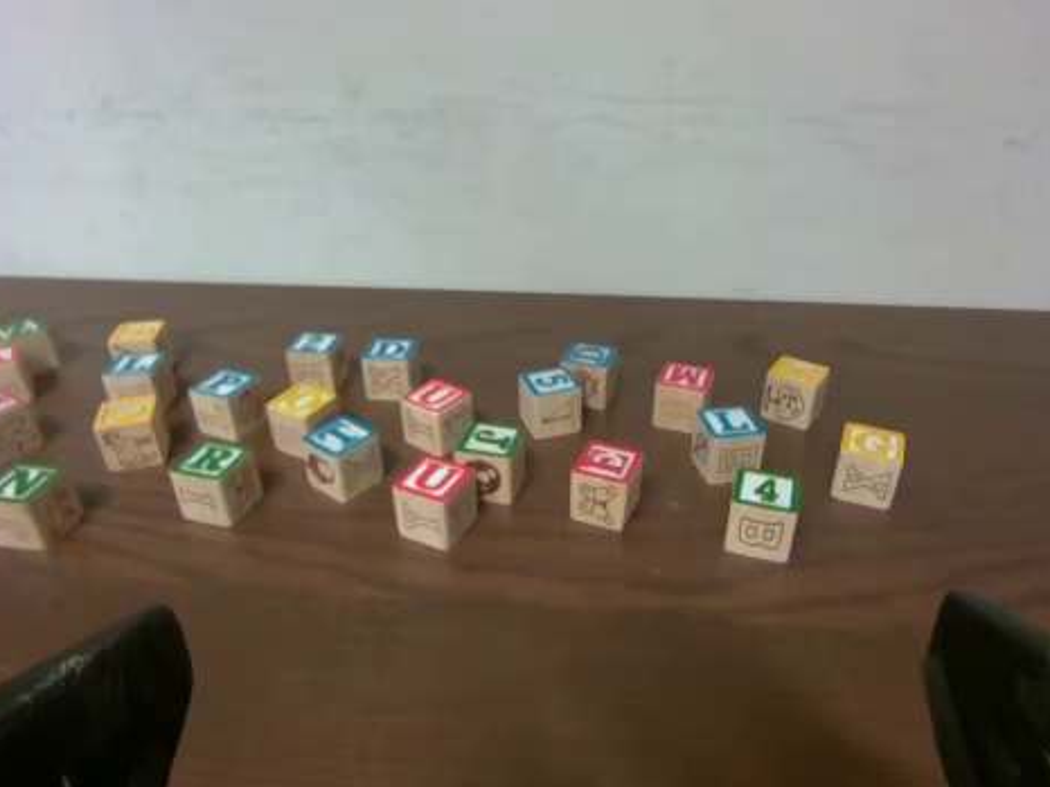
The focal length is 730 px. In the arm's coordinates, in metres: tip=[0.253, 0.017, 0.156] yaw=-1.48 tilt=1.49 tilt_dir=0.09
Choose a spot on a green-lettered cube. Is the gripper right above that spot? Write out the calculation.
Green-lettered cube: pixel (215, 474)
Spot straight below the gripper: below the picture
Gap right in the picture ≈ -0.166 m
Gap up in the picture ≈ 0.228 m
Picture right, in the arm's axes = (cos(yaw), sin(yaw)) = (cos(-1.48), sin(-1.48)) = (0.091, -0.996)
Picture up, in the arm's axes = (-sin(yaw), cos(yaw)) = (0.996, 0.091)
Move = gap right * picture right + gap up * picture up = -0.166 * (0.091, -0.996) + 0.228 * (0.996, 0.091) = (0.212, 0.186) m
Goal = tip + move = (0.253, 0.017) + (0.212, 0.186) = (0.465, 0.203) m
Distance to move = sqrt(0.212^2 + 0.186^2) = 0.282 m
Lined up (within 0.02 m)? 0.282 >= 0.02, so no
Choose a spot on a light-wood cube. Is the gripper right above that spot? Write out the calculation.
Light-wood cube: pixel (875, 447)
Spot straight below the gripper: below the picture
Gap right in the picture ≈ 0.165 m
Gap up in the picture ≈ 0.251 m
Picture right, in the arm's axes = (cos(yaw), sin(yaw)) = (cos(-1.48), sin(-1.48)) = (0.091, -0.996)
Picture up, in the arm's axes = (-sin(yaw), cos(yaw)) = (0.996, 0.091)
Move = gap right * picture right + gap up * picture up = 0.165 * (0.091, -0.996) + 0.251 * (0.996, 0.091) = (0.265, -0.141) m
Goal = tip + move = (0.253, 0.017) + (0.265, -0.141) = (0.518, -0.124) m
Distance to move = sqrt(0.265^2 + (-0.141)^2) = 0.300 m
Lined up (within 0.02 m)? 0.300 >= 0.02, so no
